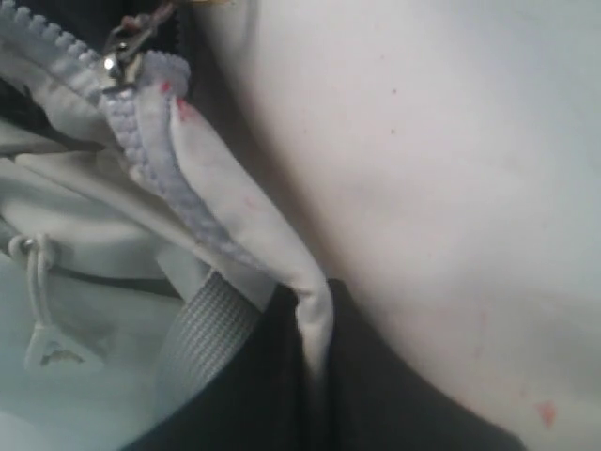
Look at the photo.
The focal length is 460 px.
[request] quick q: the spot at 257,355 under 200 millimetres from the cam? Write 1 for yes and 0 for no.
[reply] 1
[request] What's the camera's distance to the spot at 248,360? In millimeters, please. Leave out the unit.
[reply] 82
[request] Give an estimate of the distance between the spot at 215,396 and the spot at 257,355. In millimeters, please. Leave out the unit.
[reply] 14
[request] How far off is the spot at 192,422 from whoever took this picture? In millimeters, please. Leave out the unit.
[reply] 64
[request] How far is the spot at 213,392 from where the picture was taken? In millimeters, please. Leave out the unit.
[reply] 72
